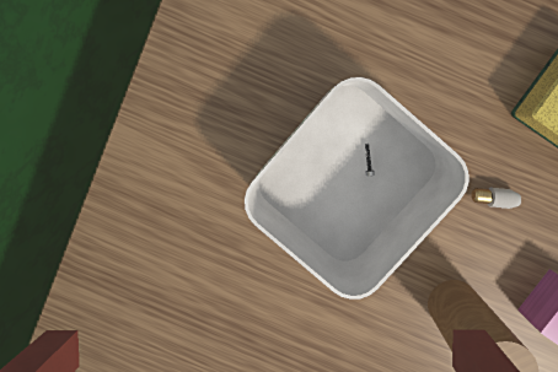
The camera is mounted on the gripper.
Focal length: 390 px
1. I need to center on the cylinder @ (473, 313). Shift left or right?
Right.
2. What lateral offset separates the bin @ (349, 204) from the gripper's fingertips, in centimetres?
5.1 cm to the right.
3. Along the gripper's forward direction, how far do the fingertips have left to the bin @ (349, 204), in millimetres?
223 mm.
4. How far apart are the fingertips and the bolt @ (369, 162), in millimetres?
227 mm.
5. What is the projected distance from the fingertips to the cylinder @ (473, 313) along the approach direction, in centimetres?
17.2 cm.
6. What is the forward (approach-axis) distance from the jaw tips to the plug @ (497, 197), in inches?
8.2 in.
